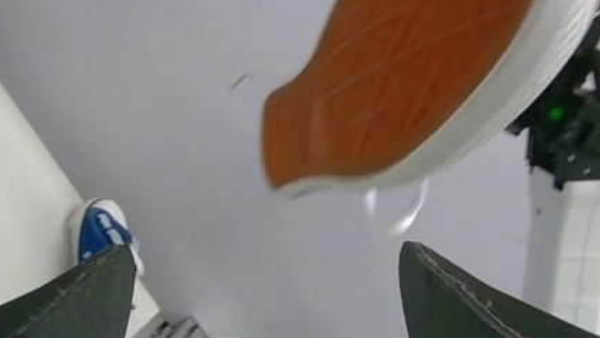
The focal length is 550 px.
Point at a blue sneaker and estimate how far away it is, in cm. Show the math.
Position in the image: (96, 225)
Edge pixels: (72, 245), (130, 235)
Size in the image = √((130 − 72)² + (245 − 235)²) = 59 px
True size ≈ 7.2 cm
Depth = focal length × true size / size in the image = 550 × 7.2 / 59 = 67.1 cm
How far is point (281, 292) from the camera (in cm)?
81.2
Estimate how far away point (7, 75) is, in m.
0.82
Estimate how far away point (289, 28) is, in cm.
75.5
